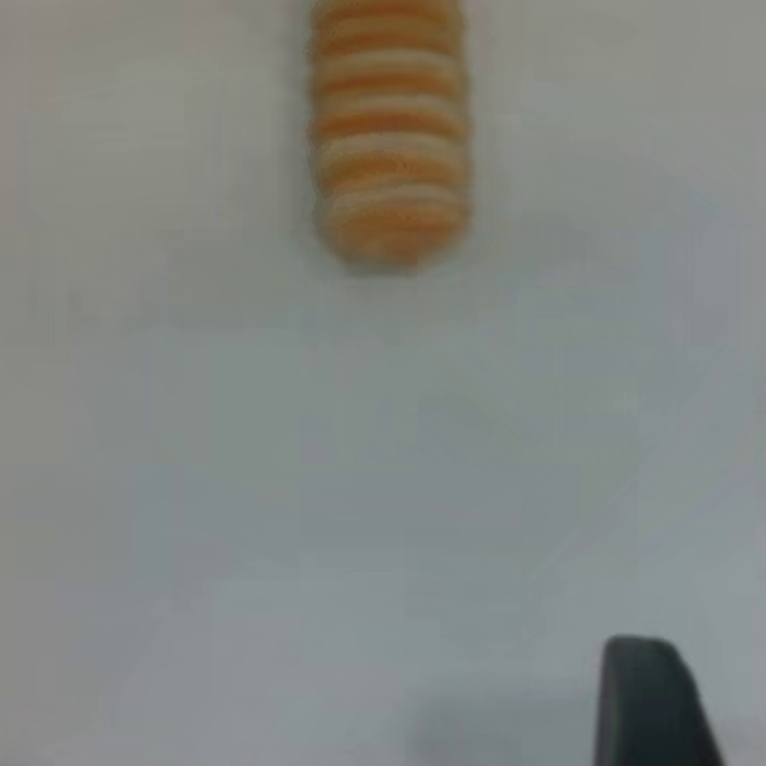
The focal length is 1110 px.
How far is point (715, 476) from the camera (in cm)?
43.8
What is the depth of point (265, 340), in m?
0.440
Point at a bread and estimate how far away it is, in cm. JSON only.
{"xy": [389, 126], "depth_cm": 42.9}
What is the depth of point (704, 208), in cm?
46.8
